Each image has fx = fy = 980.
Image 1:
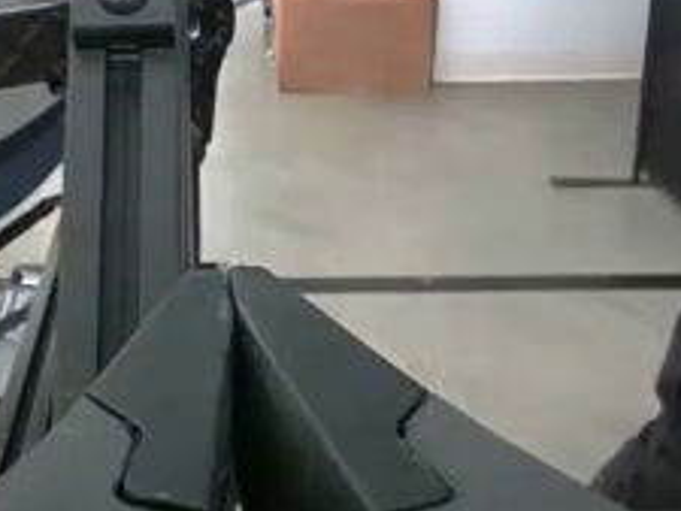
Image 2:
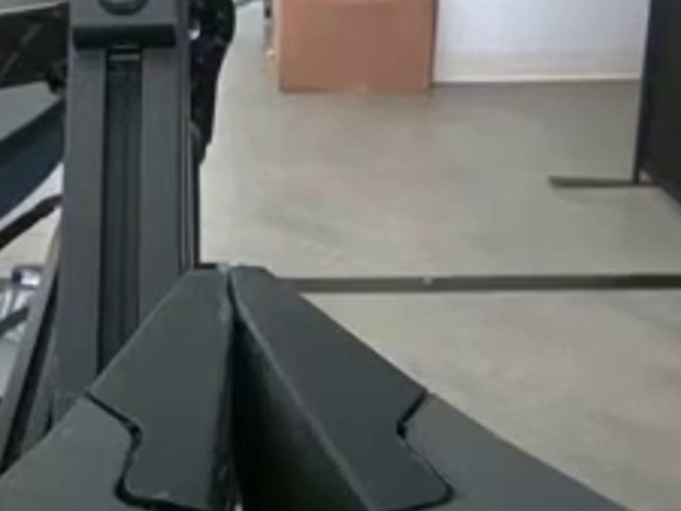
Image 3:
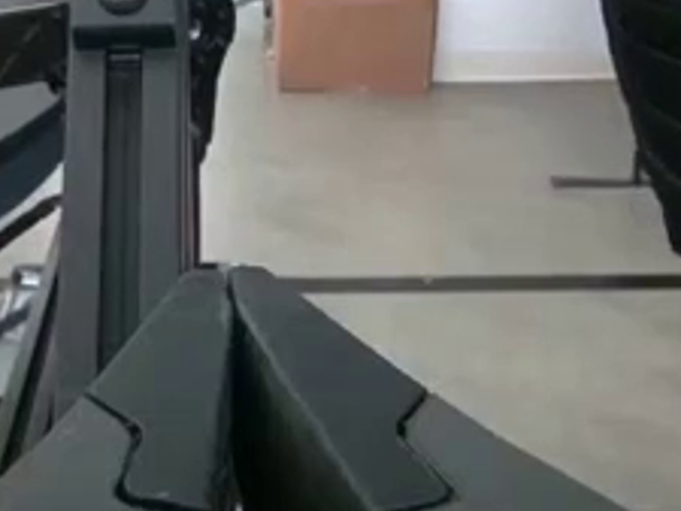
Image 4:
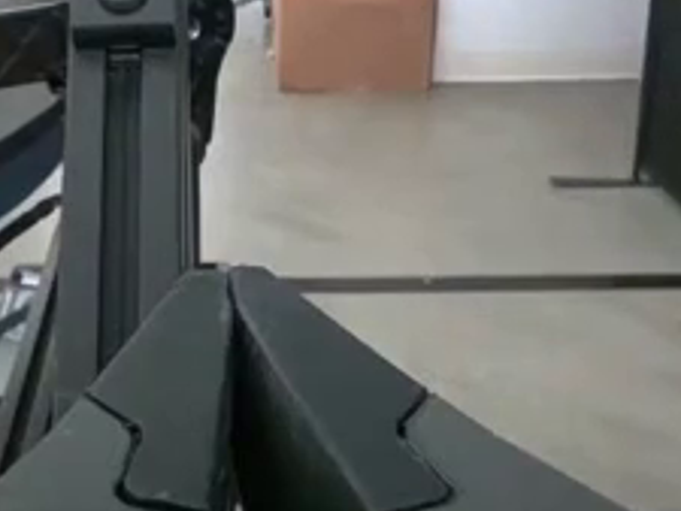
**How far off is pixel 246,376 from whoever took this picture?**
around 0.3 feet

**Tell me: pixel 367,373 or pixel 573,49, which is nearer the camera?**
pixel 367,373

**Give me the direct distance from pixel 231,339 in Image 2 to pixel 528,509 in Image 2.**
around 0.1 feet

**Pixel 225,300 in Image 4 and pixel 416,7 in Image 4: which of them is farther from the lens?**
pixel 416,7 in Image 4

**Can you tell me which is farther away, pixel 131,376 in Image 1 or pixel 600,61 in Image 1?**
pixel 600,61 in Image 1

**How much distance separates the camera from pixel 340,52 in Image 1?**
around 10.7 feet

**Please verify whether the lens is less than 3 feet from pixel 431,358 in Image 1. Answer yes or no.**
no

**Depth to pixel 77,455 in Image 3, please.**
around 0.2 feet

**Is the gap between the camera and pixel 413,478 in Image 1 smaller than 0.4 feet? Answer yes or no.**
yes

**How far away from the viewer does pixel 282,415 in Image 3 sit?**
around 0.3 feet

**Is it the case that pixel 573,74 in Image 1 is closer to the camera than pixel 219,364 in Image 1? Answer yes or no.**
no

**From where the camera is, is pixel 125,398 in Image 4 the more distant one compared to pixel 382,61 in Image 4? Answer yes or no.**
no

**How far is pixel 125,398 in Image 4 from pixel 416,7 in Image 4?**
around 10.6 feet

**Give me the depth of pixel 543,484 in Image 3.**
around 0.2 feet

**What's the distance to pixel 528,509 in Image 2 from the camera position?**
around 0.2 feet

